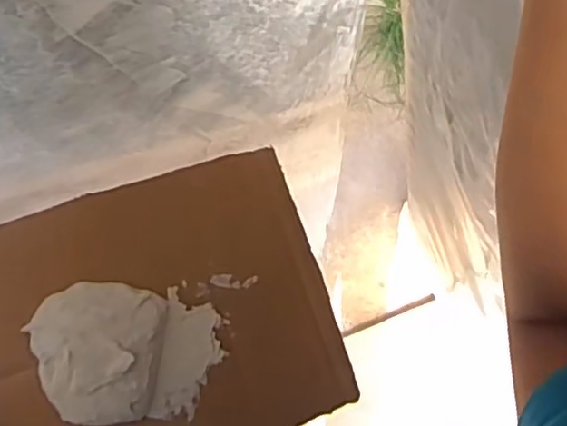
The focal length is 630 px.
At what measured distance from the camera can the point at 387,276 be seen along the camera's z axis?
1680 mm

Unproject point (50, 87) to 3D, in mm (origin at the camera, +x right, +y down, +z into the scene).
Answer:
(-136, -74, 378)

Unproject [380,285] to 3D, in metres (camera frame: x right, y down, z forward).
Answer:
(0.261, 0.194, 1.675)

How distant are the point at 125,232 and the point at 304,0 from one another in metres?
0.19

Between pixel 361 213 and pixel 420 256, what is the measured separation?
211 mm

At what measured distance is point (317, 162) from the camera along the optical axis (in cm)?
58.7

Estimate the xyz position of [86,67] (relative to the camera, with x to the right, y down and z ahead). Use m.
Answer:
(-0.114, -0.085, 0.373)

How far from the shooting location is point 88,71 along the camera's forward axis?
0.38 m

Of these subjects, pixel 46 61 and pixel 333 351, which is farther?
pixel 333 351

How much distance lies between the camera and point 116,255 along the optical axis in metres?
0.43

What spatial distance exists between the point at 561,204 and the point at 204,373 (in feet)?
0.81

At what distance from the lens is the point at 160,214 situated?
1.438 feet

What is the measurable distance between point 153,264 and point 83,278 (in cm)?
4.4

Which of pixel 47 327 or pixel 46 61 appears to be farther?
pixel 47 327

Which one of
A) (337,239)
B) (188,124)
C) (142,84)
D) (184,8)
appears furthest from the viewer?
(337,239)

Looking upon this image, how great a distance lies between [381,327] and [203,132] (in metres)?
1.24

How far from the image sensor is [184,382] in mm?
412

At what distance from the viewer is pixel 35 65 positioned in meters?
0.36

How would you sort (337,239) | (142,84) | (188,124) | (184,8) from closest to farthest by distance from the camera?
(184,8) → (142,84) → (188,124) → (337,239)

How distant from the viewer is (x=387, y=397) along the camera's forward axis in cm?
151.1

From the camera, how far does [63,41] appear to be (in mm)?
347

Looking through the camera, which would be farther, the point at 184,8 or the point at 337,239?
the point at 337,239

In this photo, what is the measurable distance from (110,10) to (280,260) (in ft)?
0.64
